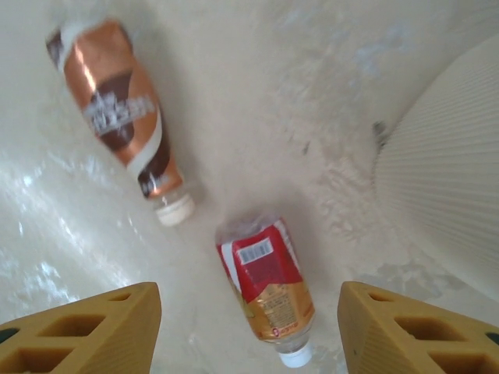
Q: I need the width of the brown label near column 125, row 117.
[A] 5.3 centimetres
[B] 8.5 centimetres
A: [A] 5.3 centimetres
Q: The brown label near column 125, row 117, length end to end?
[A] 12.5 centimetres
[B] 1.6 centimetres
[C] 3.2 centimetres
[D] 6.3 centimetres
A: [A] 12.5 centimetres
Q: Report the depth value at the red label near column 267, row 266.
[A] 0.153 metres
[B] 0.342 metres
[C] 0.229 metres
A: [C] 0.229 metres
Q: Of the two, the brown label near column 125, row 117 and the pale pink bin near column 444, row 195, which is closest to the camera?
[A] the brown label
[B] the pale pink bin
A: [B] the pale pink bin
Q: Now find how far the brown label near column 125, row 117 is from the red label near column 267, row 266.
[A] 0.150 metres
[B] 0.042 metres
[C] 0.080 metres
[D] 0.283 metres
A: [A] 0.150 metres
